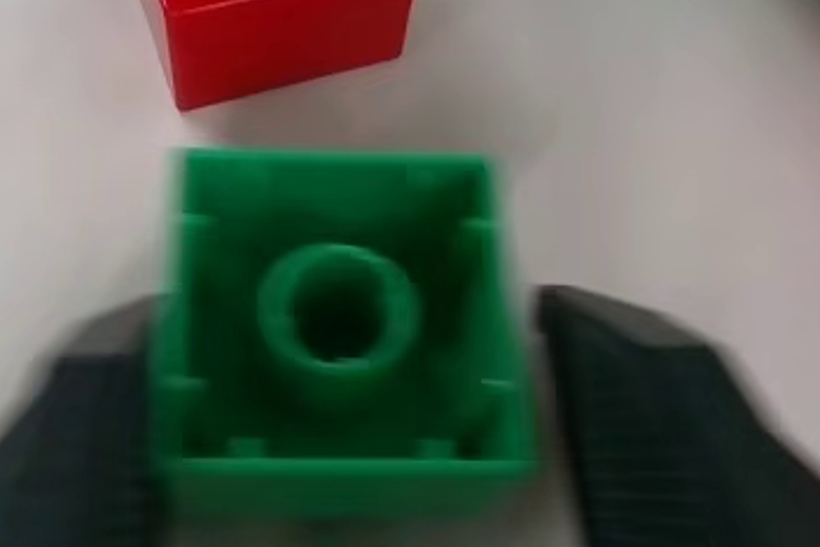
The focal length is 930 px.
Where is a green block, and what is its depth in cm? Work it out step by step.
Location: (339, 372)
Endpoints: (343, 155), (343, 515)
Apparent size = 515 − 155 = 360 px
Physical size ≈ 3.7 cm
Depth = focal length × physical size / apparent size = 930 × 3.7 / 360 = 9.6 cm
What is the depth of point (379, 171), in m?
0.10
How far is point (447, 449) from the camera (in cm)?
8.7
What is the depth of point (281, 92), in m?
0.12
